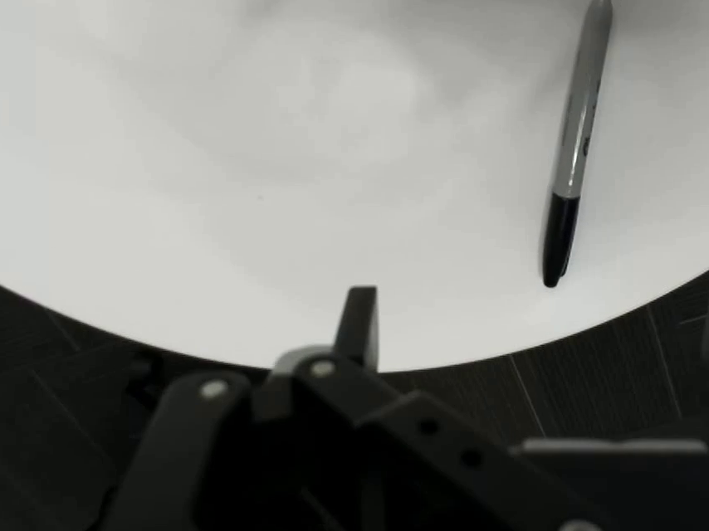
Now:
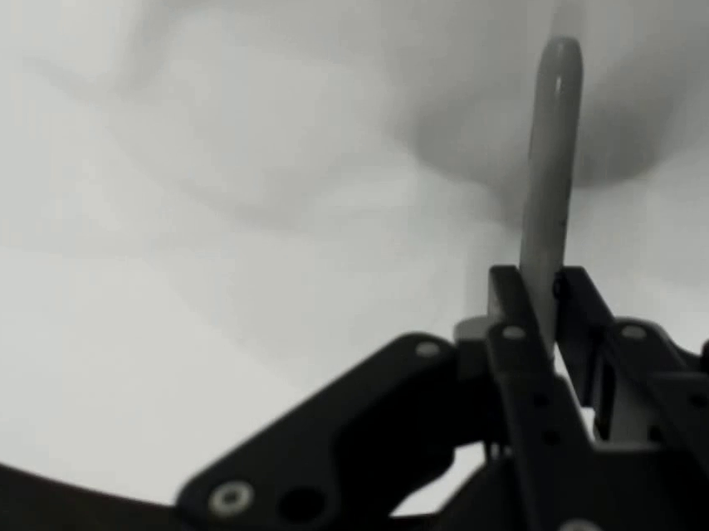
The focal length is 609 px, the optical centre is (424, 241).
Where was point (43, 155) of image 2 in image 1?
[138, 20]
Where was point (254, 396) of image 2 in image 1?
[268, 250]
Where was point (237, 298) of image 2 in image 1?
[271, 161]
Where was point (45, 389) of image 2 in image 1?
[88, 228]
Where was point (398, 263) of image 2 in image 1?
[404, 146]
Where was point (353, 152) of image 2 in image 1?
[385, 50]
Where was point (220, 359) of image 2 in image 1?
[246, 214]
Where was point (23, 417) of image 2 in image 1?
[62, 253]
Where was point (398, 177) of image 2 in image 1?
[415, 74]
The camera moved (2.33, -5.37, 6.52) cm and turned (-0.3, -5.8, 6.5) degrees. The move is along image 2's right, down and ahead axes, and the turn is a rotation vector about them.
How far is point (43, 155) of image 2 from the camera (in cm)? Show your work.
Match in image 1: (138, 20)
Lens distortion: small
With the camera's turn undone = (138, 20) rotated by (0.3, 5.8, -6.5) degrees = (188, 55)
Disparity in x = 188 - 43 = 145 px
Pixels from centre = 188 - 424 = -236 px
Depth = (focal length · move right - pixels from centre · move ahead) / disparity = (609 · 2.33 - (-236) · 6.52) / 145 = (1418.97 - (-1538.72)) / 145 = 2957.69 / 145 = 20.4 cm
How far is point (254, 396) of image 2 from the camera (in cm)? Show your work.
Match in image 1: (268, 250)
Lens distortion: small
With the camera's turn undone = (268, 250) rotated by (0.3, 5.8, -6.5) degrees = (334, 260)
Disparity in y = 260 - 396 = -136 px
Pixels from centre = 260 - 241 = 19 px
Depth = (focal length · move down - pixels from centre · move ahead) / disparity = (609 · (-5.37) - 19 · 6.52) / (-136) = (-3270.33 - 123.88) / (-136) = -3394.21 / (-136) = 25.0 cm
